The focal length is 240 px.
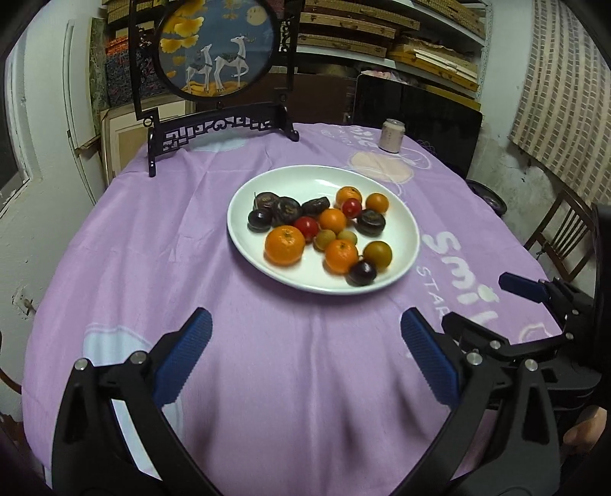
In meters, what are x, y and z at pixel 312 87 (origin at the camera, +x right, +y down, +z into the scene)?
(0.034, -0.825, 1.054)

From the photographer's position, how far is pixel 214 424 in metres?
0.137

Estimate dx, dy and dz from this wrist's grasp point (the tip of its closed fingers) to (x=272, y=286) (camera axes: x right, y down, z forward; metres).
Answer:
(-0.036, 0.013, 0.120)

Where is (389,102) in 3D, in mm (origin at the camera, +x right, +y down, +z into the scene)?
(464, -774, 1071)

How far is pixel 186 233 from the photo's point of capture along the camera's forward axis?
29.1 cm

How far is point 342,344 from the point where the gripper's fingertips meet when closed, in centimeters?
10.7

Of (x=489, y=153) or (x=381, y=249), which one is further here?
(x=489, y=153)

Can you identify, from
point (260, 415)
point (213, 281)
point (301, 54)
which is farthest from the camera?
point (301, 54)

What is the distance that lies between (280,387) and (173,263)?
19.0 centimetres

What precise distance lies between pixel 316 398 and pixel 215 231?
239mm

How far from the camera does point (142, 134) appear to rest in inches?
38.03

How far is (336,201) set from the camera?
0.340m

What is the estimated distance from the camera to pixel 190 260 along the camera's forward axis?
0.260 m

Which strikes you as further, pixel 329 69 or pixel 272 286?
pixel 329 69

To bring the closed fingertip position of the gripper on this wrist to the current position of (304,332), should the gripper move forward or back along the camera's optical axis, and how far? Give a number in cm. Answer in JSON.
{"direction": "forward", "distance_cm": 8.4}

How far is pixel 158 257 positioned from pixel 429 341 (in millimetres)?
298

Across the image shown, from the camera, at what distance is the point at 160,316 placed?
20.0 cm

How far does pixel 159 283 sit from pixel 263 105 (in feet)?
1.683

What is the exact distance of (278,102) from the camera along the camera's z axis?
550 mm

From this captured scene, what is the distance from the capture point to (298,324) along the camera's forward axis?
8.72 inches

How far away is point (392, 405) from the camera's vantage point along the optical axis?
163 mm

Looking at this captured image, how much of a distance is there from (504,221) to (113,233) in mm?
1855

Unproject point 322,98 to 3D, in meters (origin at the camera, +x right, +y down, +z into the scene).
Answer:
(0.090, -0.780, 1.100)

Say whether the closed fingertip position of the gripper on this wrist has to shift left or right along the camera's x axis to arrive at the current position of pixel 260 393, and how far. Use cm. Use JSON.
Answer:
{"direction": "left", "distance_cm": 3.8}

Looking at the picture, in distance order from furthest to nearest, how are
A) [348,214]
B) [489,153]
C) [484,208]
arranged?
[489,153]
[484,208]
[348,214]

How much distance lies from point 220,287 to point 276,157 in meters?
0.344

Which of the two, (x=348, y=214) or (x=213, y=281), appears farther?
(x=348, y=214)
